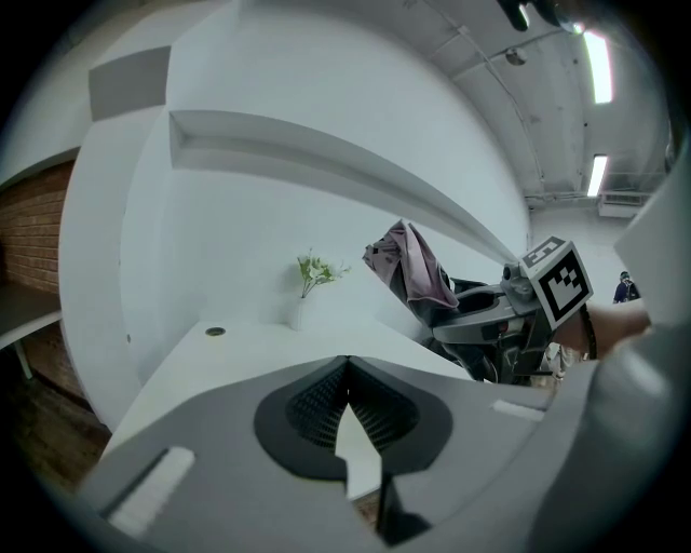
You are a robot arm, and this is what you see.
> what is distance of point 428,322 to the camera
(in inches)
About 7.0 inches.
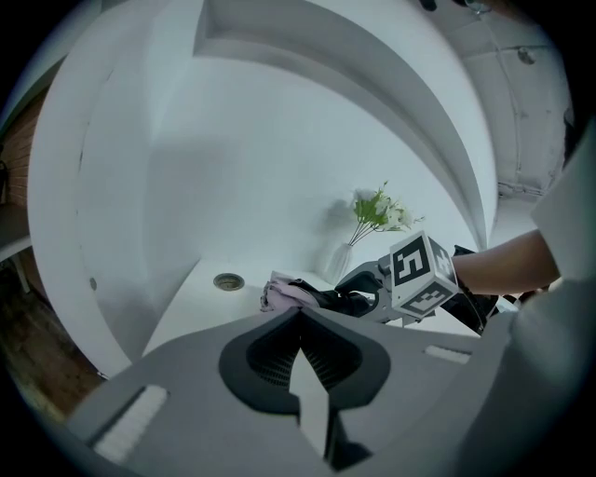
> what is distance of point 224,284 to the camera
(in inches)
About 10.6 inches.
